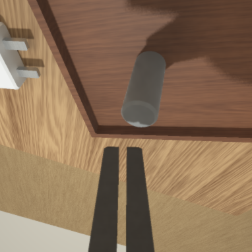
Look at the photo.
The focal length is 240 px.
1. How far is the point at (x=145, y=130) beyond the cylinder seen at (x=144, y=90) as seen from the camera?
About 7.5 cm further away.
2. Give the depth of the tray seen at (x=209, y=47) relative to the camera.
13.9 cm or so.
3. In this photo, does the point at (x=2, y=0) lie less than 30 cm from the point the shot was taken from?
yes
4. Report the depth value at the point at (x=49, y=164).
Estimated at 238.3 cm.
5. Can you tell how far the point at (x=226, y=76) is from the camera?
Estimated at 15.1 cm.
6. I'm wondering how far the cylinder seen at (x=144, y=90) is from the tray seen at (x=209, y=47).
Roughly 5.0 cm.
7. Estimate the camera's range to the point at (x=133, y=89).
The camera is 12.5 cm from the point at (x=133, y=89).
